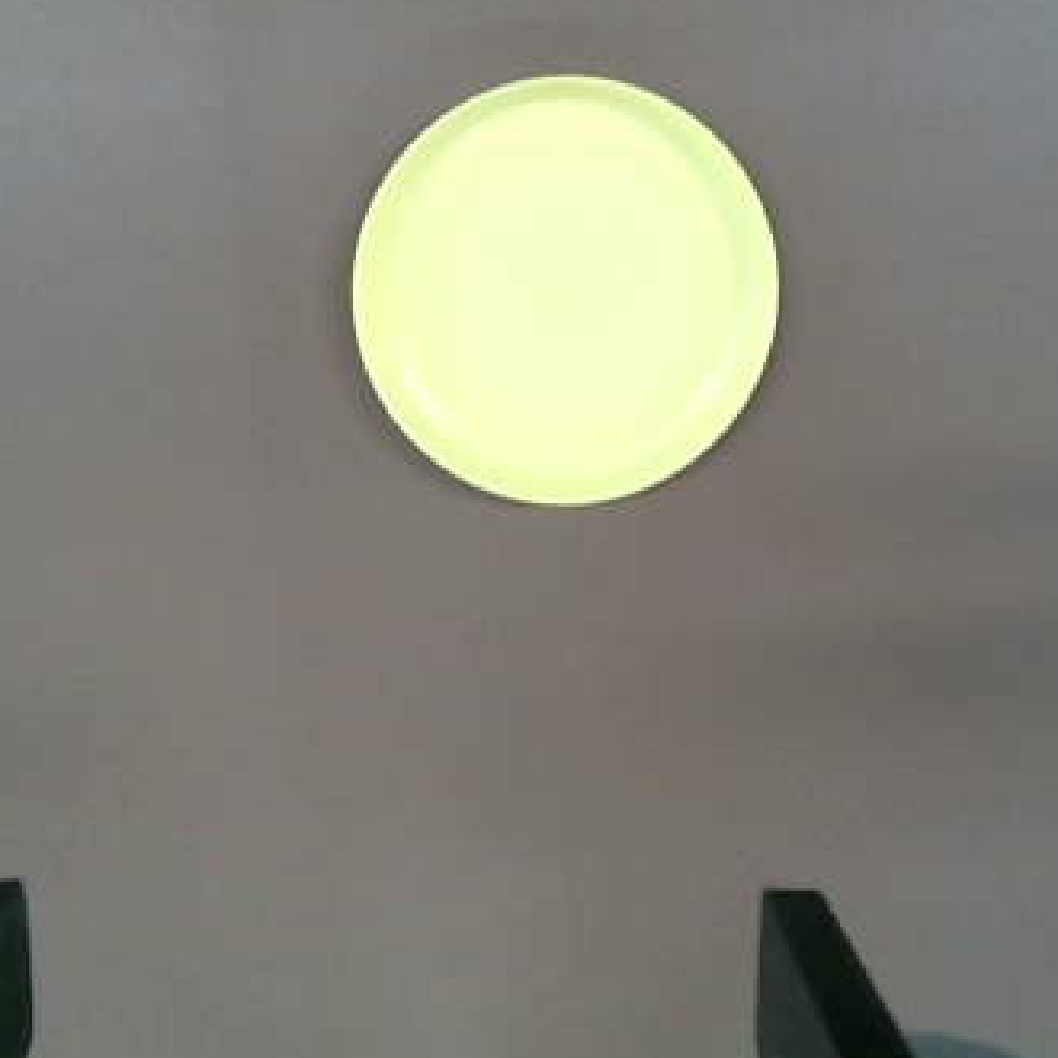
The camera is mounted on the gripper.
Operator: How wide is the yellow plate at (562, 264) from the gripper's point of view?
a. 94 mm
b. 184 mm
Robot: b.
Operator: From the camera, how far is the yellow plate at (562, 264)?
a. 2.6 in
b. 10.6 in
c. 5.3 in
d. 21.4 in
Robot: d.
